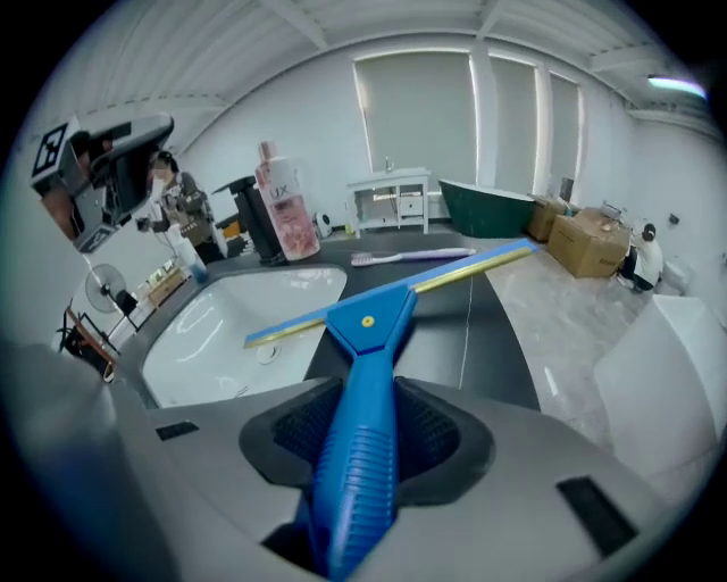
How far does the camera sit from the spot at pixel (422, 217)? (Unit: feet) Leave out the unit. Answer: 7.8
what depth is the spot at pixel (340, 165) at
(Unit: feet) Leave out the unit. Answer: 8.5
From where the camera is, is the spot at pixel (399, 262) the more distant one compared to the spot at pixel (307, 135)? Answer: No
Give the depth of the spot at pixel (374, 194) relative to the camera. (Unit: feet) Leave out the unit. Answer: 9.0
What's the distance to the spot at pixel (414, 134) from the camera position? (Unit: feet) Leave out the unit. Answer: 7.1
